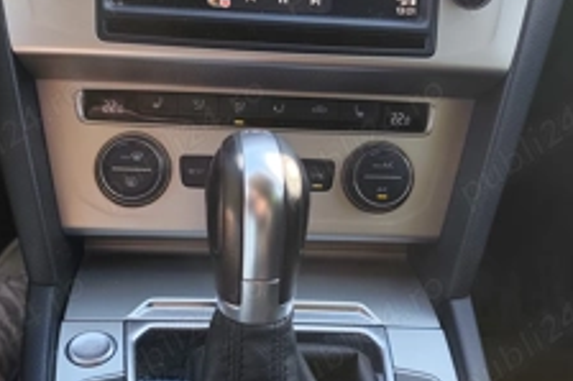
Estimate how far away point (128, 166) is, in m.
0.377
